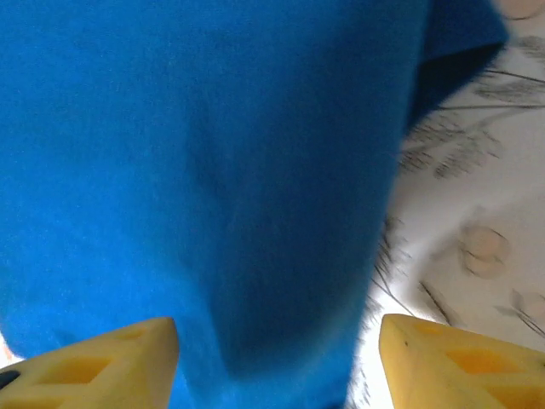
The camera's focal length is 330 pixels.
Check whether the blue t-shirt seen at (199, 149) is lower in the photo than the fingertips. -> No.
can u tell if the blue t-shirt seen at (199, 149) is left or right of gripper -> Left for the blue t-shirt.
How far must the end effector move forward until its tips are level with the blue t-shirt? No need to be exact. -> Close to 3 cm.
